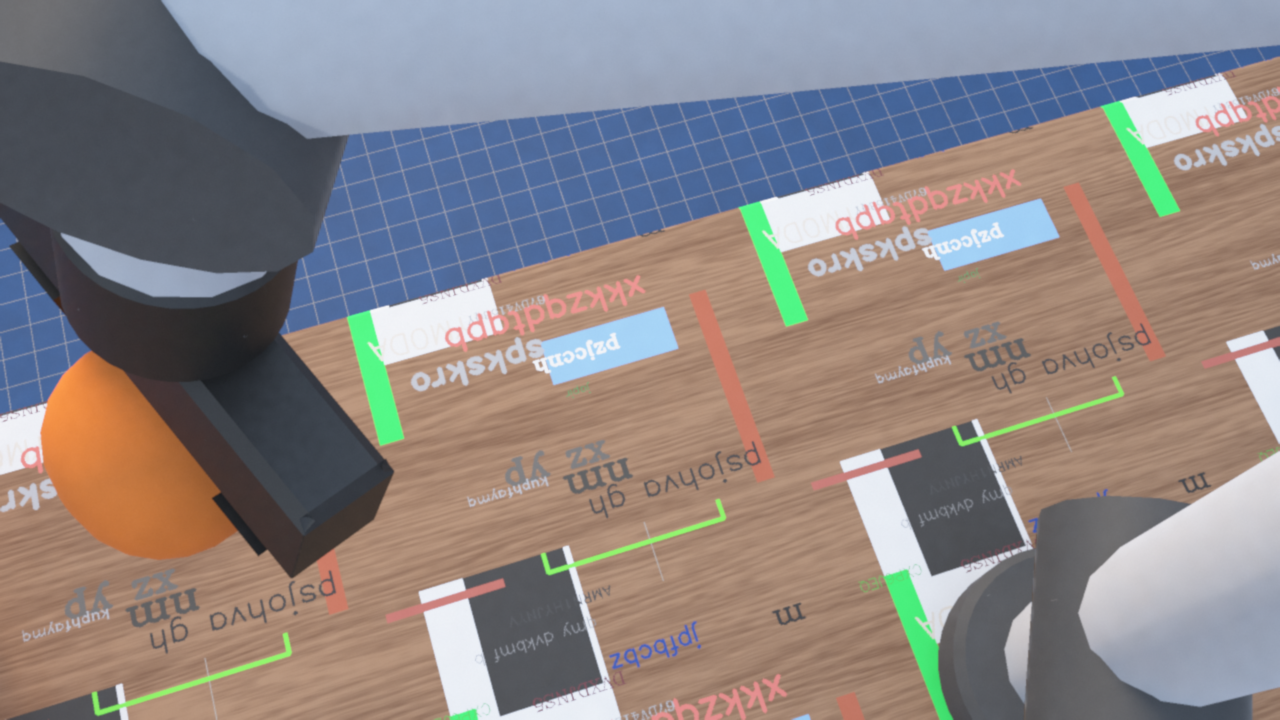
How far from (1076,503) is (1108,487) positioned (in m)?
0.144

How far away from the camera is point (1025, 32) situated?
0.473 feet

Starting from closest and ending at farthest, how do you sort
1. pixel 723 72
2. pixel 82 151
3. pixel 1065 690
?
pixel 723 72 < pixel 82 151 < pixel 1065 690

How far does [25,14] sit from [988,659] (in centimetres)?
44.2

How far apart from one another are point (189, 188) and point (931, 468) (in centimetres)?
42.8

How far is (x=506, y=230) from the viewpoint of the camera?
146.0 cm

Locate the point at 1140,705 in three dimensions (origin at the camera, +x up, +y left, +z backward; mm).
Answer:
(-115, -166, -418)

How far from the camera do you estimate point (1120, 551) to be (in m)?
0.432

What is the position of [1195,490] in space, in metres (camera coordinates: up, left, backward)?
(-0.061, -0.260, -0.589)

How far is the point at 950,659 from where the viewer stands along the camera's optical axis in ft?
1.750

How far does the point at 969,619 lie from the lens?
1.742 ft

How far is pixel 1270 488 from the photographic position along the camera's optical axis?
0.317 metres

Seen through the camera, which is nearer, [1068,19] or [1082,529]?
[1068,19]

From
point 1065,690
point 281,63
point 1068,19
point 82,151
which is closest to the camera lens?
point 1068,19

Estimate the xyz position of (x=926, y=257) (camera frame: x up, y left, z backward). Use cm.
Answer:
(5.1, -14.3, -63.1)

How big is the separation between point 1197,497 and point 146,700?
48.3 centimetres

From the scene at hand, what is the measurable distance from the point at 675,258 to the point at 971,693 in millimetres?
248

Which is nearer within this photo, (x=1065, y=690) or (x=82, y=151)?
(x=82, y=151)

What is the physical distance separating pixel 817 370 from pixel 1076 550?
0.600 ft

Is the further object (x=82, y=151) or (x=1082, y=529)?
(x=1082, y=529)

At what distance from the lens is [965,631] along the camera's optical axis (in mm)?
530

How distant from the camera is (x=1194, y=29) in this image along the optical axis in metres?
0.137

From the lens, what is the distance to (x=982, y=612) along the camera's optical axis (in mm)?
532
